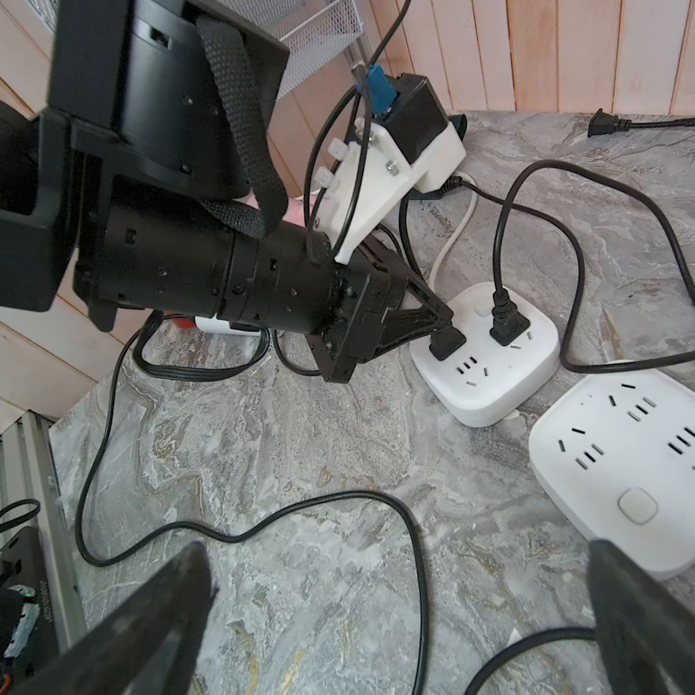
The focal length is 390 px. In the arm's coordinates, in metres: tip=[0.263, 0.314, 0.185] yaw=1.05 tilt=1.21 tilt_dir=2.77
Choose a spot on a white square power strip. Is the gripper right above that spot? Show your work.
White square power strip: pixel (650, 467)
Going straight down, the gripper lands at: (512, 646)
Error right in the picture: about 0.091 m
Error up in the picture: about 0.071 m
Picture right, in the arm's axes = (cos(yaw), sin(yaw)) = (cos(1.05), sin(1.05)) = (0.498, 0.867)
Picture up, in the arm's axes = (-sin(yaw), cos(yaw)) = (-0.867, 0.498)
Move = error right * picture right + error up * picture up = 0.091 * (0.498, 0.867) + 0.071 * (-0.867, 0.498) = (-0.016, 0.114) m
Target = tip + move = (0.263, 0.314) + (-0.016, 0.114) = (0.247, 0.428) m
Distance to move = sqrt((-0.016)^2 + 0.114^2) = 0.115 m
Lined up (within 0.02 m)? 0.115 >= 0.02, so no
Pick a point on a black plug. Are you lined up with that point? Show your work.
Black plug: pixel (511, 322)
Going straight down, the gripper lands at: (512, 646)
Error right in the picture: about 0.036 m
Error up in the picture: about 0.176 m
Picture right, in the arm's axes = (cos(yaw), sin(yaw)) = (cos(1.05), sin(1.05)) = (0.498, 0.867)
Picture up, in the arm's axes = (-sin(yaw), cos(yaw)) = (-0.867, 0.498)
Move = error right * picture right + error up * picture up = 0.036 * (0.498, 0.867) + 0.176 * (-0.867, 0.498) = (-0.135, 0.119) m
Target = tip + move = (0.263, 0.314) + (-0.135, 0.119) = (0.128, 0.433) m
Distance to move = sqrt((-0.135)^2 + 0.119^2) = 0.180 m
Lined up (within 0.02 m)? 0.180 >= 0.02, so no
